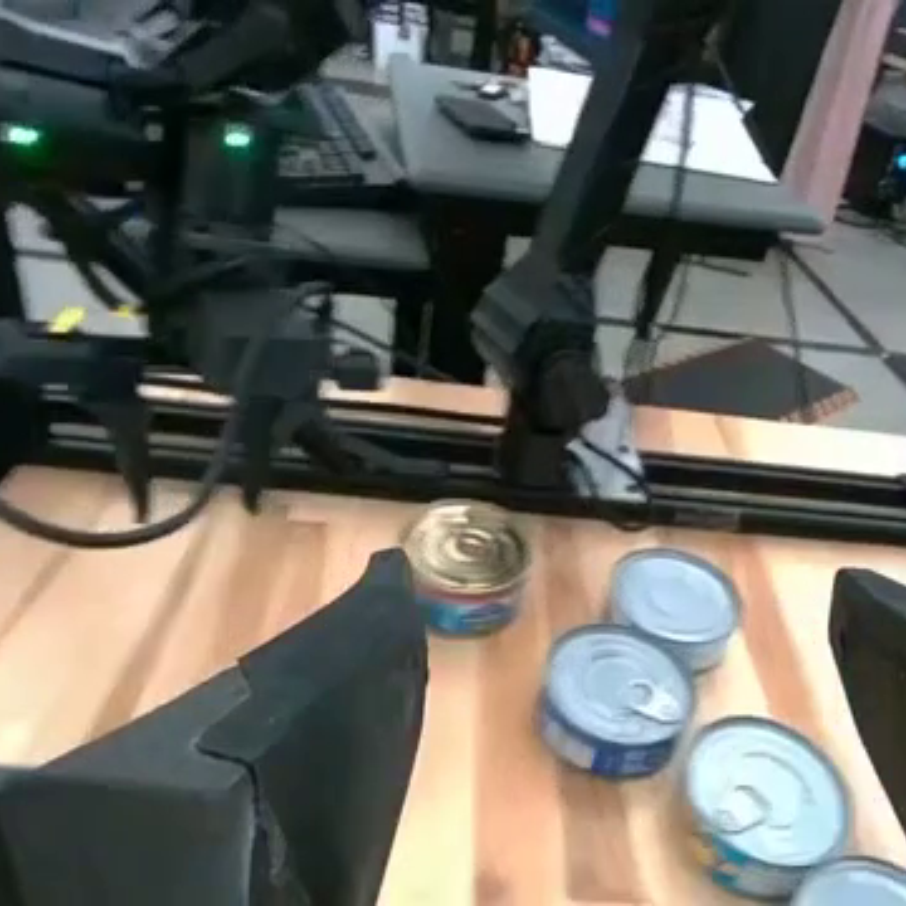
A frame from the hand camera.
### How far ahead of your fingertips is the gold-lidded tin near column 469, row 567, counting only the way the gripper faces (mm)? Return JSON.
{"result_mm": 347}

### Relative to my gripper, is the gold-lidded tin on the left or the right? Return JSON.
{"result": "left"}

